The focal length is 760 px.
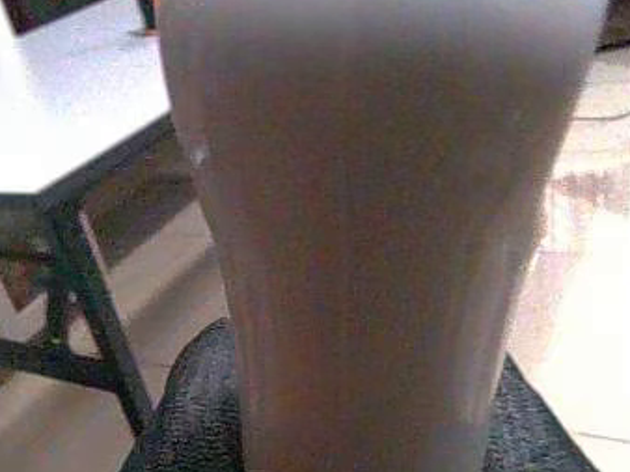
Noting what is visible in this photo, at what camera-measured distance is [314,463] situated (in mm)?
56

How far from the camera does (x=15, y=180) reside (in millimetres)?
607

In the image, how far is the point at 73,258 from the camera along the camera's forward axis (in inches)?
24.96

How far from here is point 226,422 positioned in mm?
67

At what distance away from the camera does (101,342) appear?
691 mm

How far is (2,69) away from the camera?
1101 millimetres
